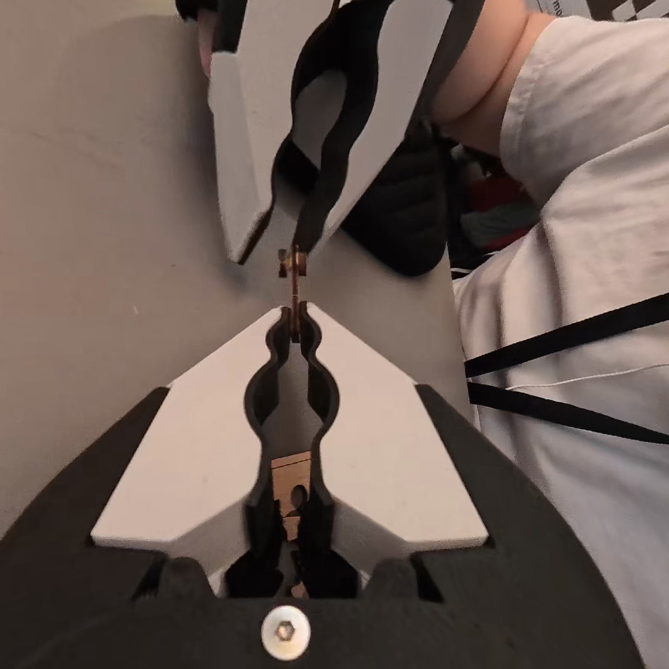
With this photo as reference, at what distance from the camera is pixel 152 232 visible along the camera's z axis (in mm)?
144

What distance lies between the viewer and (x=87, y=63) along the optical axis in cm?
14.0

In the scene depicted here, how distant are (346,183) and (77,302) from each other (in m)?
0.099

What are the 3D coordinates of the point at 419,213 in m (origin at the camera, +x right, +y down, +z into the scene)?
(0.051, -0.075, 0.266)

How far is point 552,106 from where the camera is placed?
1.078ft

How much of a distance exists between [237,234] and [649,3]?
2.185 ft

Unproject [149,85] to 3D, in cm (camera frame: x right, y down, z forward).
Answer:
(-7.3, -9.7, 15.8)

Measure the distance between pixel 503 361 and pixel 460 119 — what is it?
22.5cm

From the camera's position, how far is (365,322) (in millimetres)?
230

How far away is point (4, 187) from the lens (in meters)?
0.111

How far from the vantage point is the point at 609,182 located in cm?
30.9

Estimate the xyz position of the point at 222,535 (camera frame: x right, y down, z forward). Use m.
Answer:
(-0.019, 0.034, 0.066)

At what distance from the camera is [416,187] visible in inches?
10.65

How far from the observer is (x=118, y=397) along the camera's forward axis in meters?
0.122

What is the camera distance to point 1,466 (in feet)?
0.315
